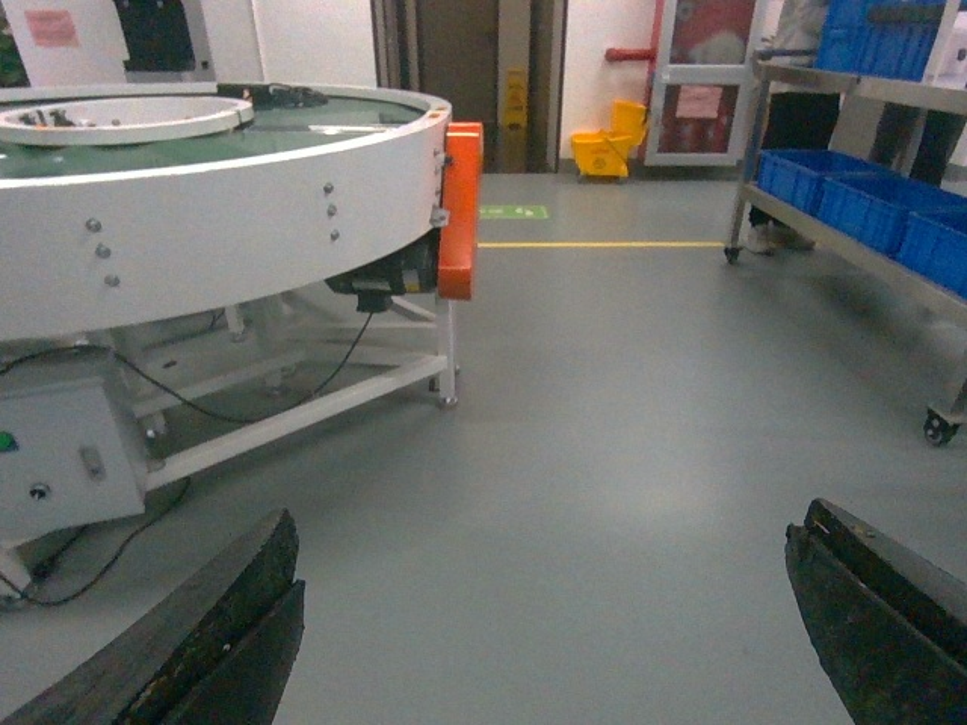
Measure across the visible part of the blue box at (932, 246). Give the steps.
True size ≈ 19.8 cm
Edges: (932, 213), (932, 280)
Size in the image = 280 - 213 = 67 px
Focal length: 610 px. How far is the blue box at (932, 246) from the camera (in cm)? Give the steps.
Distance = focal length · true size / size in the image = 610 · 19.8 / 67 = 180.3 cm
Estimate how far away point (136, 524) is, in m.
1.44
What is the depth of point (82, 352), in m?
1.16
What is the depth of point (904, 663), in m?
0.08
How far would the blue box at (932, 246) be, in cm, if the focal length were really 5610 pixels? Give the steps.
Distance = focal length · true size / size in the image = 5610 · 19.8 / 67 = 1657.9 cm
